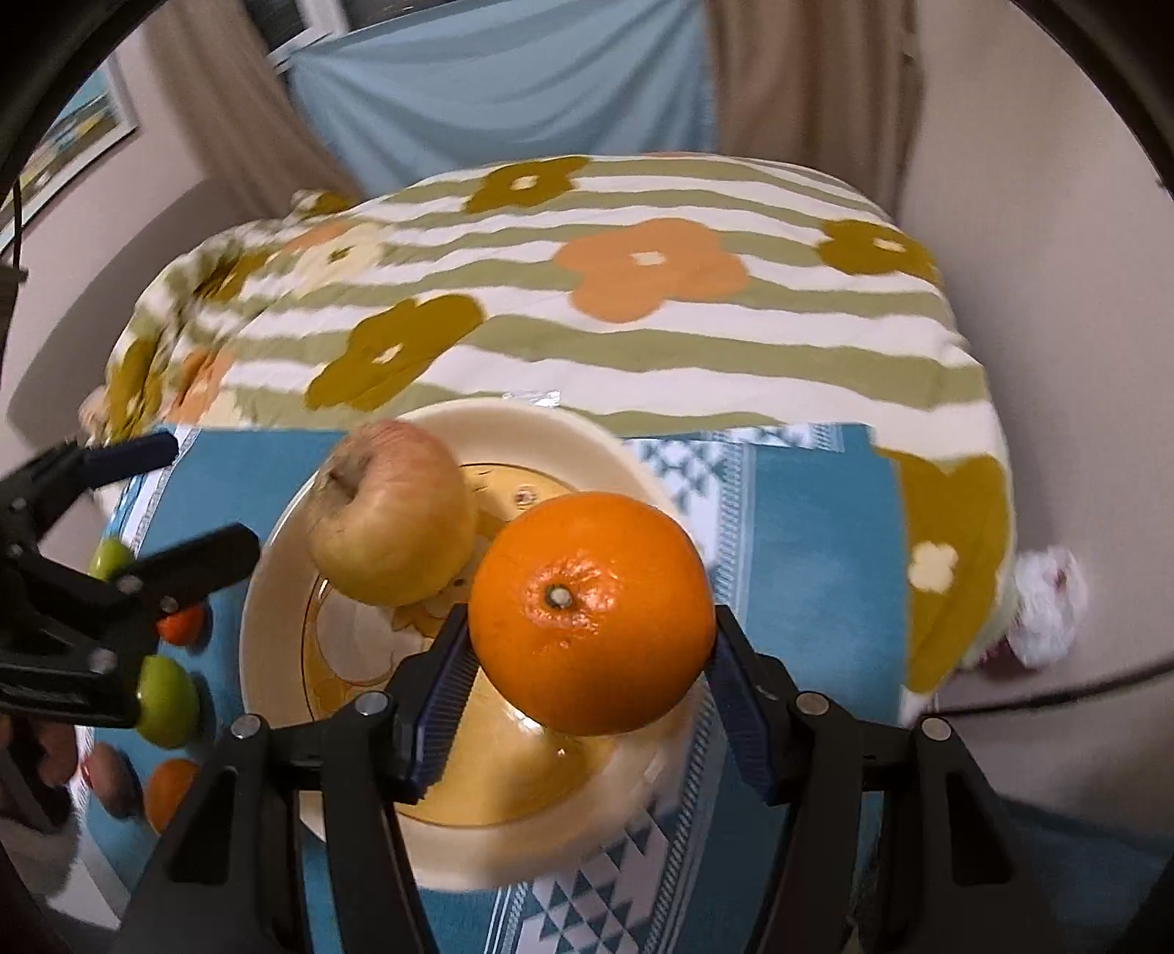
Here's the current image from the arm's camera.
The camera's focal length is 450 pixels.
How far should the jaws open to grab the large orange at [588, 601]? [mm] A rough figure will do.
57 mm

How much distance separates the camera from the cream oval dish? [mm] A rough figure will do.
137 mm

